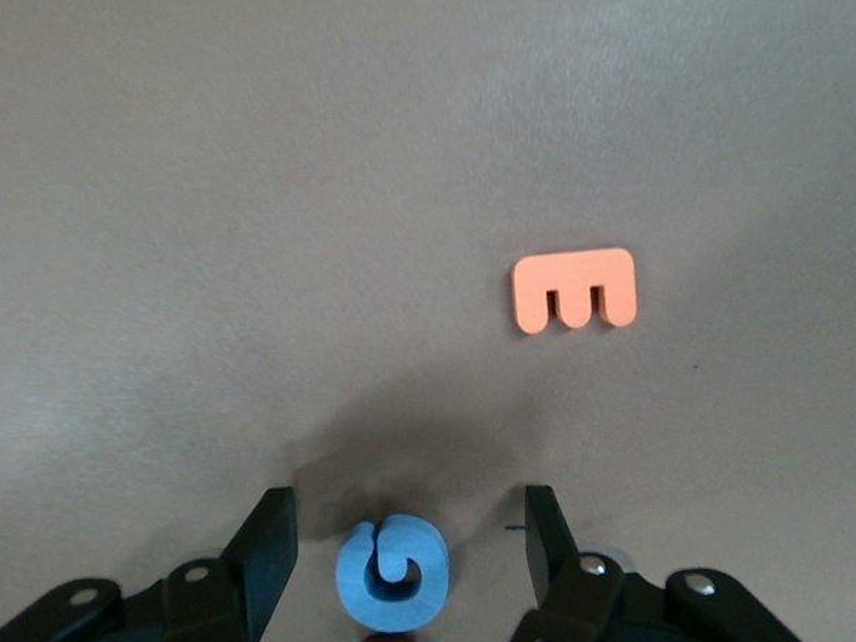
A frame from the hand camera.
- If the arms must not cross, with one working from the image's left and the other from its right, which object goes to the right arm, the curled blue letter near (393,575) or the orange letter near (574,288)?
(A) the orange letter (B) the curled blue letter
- (A)
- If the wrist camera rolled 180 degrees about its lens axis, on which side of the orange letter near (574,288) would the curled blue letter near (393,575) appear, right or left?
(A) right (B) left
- (A)
